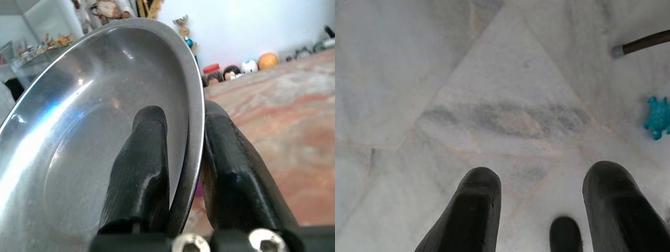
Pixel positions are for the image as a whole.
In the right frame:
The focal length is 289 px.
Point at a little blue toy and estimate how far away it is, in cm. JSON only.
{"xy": [661, 116], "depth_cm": 60.7}
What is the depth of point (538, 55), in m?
0.647
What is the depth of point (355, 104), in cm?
68.6
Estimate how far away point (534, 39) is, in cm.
64.9
